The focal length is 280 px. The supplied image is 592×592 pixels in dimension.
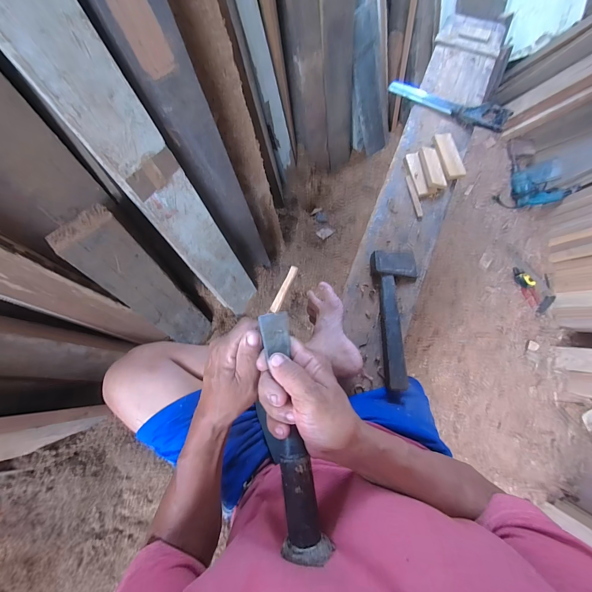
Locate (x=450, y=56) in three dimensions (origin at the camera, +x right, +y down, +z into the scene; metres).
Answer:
(0.475, -0.739, 0.878)

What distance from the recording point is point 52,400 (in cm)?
73.4

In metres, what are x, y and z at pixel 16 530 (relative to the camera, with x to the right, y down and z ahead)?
(-0.698, 0.585, 0.711)

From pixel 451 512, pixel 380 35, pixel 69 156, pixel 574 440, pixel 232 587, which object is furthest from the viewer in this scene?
pixel 574 440

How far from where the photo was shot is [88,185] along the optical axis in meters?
0.600

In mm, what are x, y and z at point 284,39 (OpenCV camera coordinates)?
(-37, -807, 894)

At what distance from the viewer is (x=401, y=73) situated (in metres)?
1.241

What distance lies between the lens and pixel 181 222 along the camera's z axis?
0.711 meters

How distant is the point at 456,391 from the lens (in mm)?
1227

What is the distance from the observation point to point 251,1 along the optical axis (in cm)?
75.0

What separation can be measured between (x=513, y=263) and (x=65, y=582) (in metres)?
1.948

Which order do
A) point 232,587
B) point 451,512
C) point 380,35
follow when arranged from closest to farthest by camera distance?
point 232,587 → point 451,512 → point 380,35

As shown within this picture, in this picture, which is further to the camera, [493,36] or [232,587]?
[493,36]

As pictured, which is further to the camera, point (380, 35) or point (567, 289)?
point (567, 289)

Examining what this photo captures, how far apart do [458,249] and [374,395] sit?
1.048m

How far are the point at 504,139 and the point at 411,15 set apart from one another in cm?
72.9

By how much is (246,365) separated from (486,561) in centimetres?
25.2

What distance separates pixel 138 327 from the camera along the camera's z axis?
0.900 meters

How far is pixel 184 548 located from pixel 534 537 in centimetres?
36.4

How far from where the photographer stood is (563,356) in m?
1.184

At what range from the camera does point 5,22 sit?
385 mm

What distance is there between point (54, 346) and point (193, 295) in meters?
0.380

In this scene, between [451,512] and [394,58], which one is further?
[394,58]
